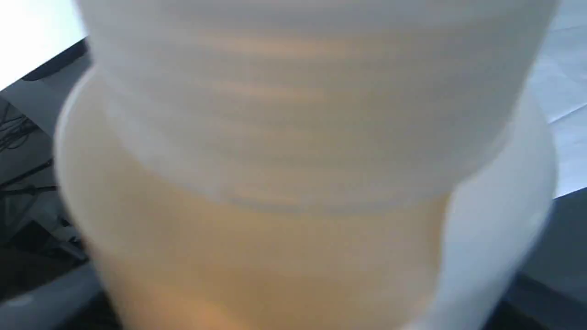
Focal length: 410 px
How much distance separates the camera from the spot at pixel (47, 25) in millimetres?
374
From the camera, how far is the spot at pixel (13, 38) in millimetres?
348
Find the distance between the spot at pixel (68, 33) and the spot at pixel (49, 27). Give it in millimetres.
30
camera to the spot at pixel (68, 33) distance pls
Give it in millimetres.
410
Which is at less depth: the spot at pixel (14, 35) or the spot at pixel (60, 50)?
spot at pixel (14, 35)
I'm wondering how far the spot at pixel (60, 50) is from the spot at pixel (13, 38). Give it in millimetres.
73
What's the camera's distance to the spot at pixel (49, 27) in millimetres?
380
